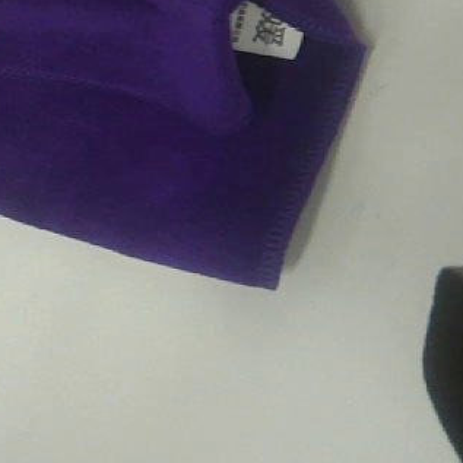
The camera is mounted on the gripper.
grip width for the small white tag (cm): 1.4
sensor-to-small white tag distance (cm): 25.3
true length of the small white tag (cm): 2.6
